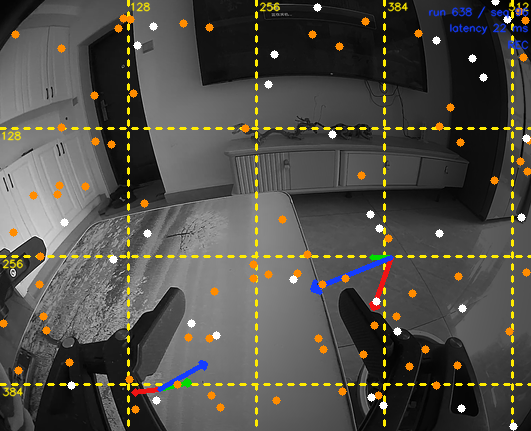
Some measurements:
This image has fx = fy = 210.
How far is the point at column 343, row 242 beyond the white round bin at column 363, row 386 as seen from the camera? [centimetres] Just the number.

75.4

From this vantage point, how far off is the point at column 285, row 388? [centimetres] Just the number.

15.4

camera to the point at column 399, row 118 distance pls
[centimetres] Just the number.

124.4

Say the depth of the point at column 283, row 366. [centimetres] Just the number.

17.5

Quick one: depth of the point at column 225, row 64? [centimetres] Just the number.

102.4

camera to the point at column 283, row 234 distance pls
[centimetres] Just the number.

35.5

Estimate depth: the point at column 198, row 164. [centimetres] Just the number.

144.4

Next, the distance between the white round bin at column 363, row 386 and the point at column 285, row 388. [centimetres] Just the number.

24.0

